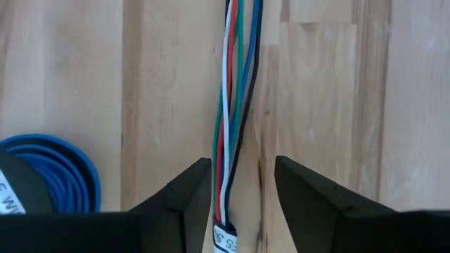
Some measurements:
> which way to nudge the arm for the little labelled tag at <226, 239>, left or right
left
